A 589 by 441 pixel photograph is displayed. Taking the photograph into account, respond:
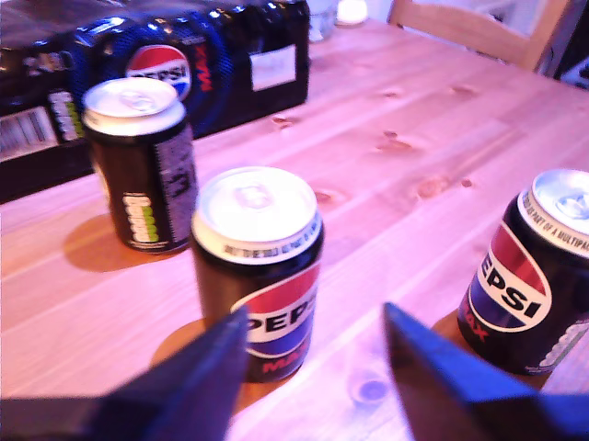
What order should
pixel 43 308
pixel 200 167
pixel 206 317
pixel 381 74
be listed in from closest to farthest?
pixel 206 317 < pixel 43 308 < pixel 200 167 < pixel 381 74

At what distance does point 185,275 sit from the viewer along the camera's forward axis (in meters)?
0.304

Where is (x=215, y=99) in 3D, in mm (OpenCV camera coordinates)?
(-89, -131, 435)

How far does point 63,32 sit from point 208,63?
128 mm

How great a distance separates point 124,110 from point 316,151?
8.94 inches

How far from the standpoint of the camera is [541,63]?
28.47 inches

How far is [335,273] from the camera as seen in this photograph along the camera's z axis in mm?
314

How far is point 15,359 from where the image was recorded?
0.815 feet

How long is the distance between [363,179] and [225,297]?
250mm

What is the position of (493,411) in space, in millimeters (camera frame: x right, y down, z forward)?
(31, 30, 67)

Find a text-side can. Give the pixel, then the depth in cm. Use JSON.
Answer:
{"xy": [137, 169], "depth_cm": 26.2}

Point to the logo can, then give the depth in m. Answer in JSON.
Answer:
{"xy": [257, 266], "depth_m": 0.177}

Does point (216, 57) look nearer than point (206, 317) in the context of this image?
No

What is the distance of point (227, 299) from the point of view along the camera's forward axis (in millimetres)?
191

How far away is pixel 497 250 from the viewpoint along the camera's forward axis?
228 millimetres

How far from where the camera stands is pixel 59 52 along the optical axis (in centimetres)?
32.6

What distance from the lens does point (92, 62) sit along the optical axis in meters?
0.344

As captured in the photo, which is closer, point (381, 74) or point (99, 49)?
point (99, 49)

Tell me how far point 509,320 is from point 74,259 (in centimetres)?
29.5
